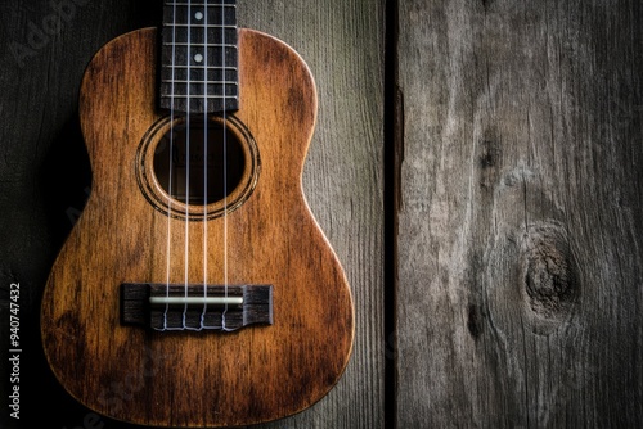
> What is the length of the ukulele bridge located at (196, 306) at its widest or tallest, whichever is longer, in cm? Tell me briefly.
Approximately 8.4 cm.
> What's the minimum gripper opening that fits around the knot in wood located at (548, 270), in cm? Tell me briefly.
Approximately 3.4 cm.
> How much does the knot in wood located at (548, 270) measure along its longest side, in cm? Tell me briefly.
Estimated 6.2 cm.
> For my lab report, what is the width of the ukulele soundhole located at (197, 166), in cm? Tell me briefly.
Just about 7.4 cm.
